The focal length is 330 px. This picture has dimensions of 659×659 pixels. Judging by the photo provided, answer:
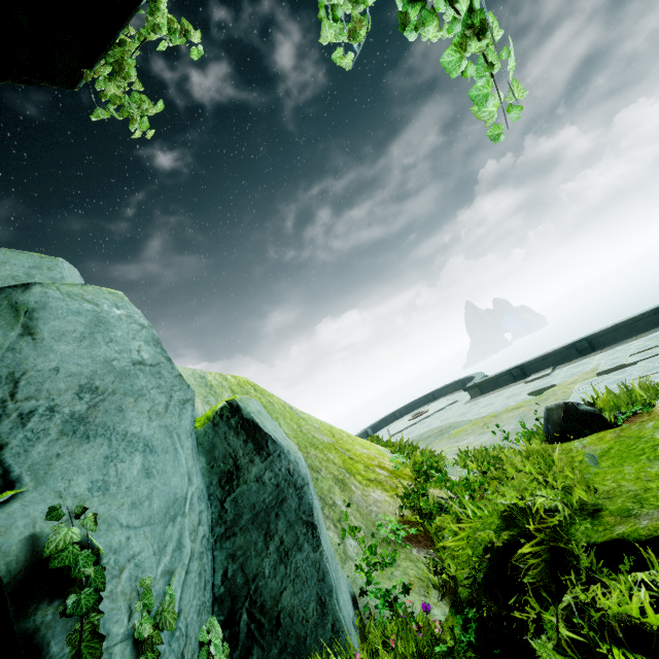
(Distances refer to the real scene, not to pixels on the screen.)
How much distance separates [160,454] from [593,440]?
191 inches

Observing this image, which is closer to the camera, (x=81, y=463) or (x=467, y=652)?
(x=81, y=463)

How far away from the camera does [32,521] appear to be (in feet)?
6.86

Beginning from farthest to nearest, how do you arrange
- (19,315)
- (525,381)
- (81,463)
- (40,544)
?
1. (525,381)
2. (19,315)
3. (81,463)
4. (40,544)

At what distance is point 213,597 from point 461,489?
13.4 feet

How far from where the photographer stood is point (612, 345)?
53.5 feet

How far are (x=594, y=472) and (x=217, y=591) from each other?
3.78 meters

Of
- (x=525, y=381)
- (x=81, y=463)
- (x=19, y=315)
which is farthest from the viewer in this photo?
(x=525, y=381)

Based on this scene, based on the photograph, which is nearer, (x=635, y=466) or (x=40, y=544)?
(x=40, y=544)

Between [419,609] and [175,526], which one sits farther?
[419,609]

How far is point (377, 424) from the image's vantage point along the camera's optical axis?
105ft

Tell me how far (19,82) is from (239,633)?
5.37 meters

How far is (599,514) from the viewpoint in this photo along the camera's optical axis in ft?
9.17

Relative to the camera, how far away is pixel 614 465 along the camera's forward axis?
131 inches

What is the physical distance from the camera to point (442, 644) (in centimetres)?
286

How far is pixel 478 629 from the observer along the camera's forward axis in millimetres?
2984

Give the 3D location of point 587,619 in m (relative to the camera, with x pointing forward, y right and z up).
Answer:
(2.41, 1.89, -2.12)

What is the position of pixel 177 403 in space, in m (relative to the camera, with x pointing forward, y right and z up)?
(3.54, -1.63, -0.79)

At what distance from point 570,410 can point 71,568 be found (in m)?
5.58

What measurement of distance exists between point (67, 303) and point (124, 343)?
591mm

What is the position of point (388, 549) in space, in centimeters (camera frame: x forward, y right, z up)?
(446, 80, -298)

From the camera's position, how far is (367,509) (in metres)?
5.09

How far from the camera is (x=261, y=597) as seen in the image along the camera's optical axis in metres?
3.06
